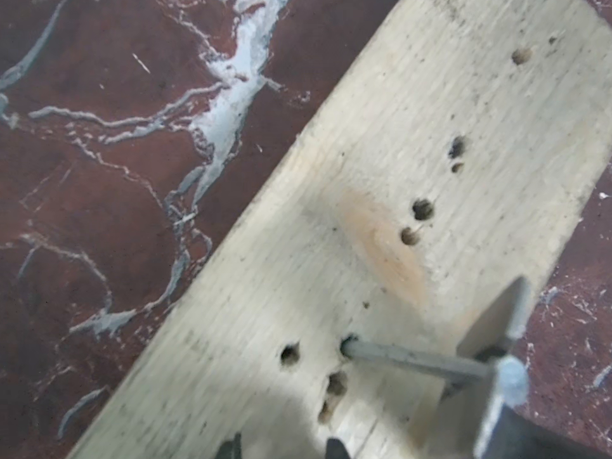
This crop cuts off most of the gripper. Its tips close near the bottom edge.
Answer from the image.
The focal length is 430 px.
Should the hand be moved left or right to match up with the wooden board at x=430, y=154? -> Going by the photo, right.
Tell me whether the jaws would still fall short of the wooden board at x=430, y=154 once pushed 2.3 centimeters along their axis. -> yes
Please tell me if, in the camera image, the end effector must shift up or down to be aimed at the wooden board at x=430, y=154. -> Move the hand up.
